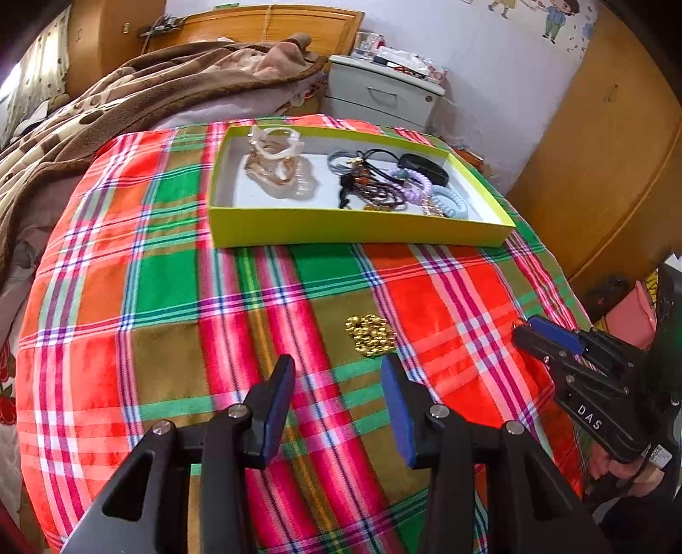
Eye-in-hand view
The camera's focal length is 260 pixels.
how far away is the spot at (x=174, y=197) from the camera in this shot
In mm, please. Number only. 184
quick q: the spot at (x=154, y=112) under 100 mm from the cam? nope
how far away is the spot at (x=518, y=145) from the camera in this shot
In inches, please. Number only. 38.0
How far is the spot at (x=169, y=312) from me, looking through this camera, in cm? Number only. 13.0
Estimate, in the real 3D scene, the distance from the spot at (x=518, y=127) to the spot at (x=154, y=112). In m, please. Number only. 1.488
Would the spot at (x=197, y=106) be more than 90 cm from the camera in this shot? nope
